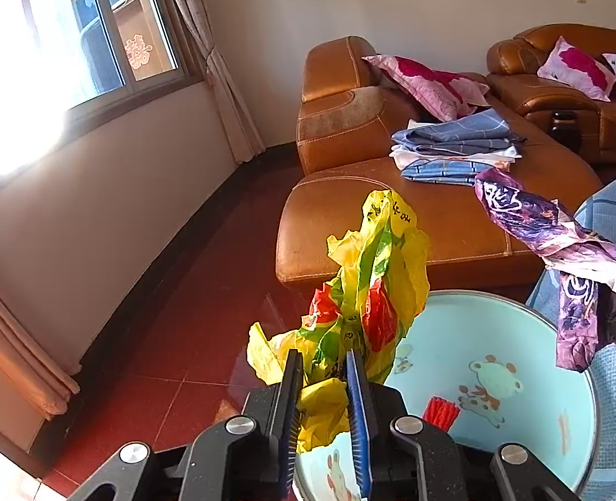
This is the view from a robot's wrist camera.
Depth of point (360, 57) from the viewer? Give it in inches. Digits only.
53.6
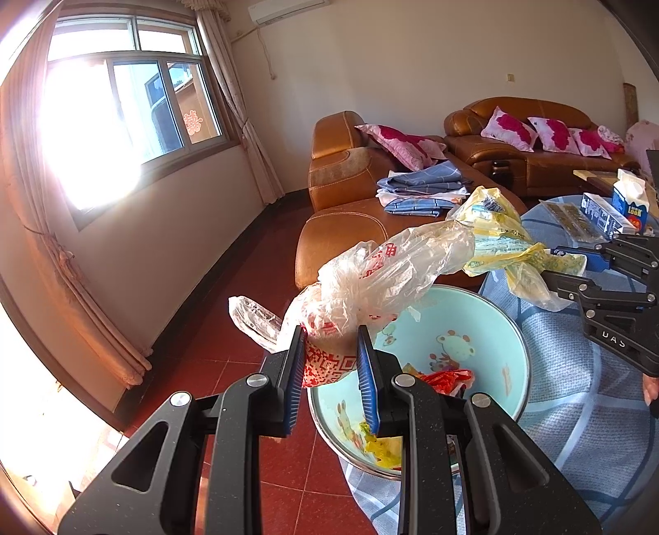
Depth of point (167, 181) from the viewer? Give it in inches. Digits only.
53.2
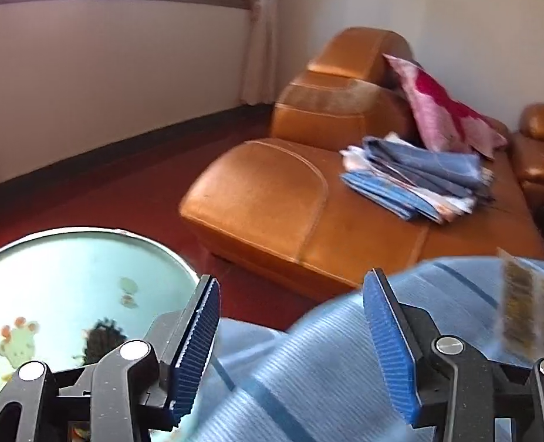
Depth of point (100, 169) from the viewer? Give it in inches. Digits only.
67.5
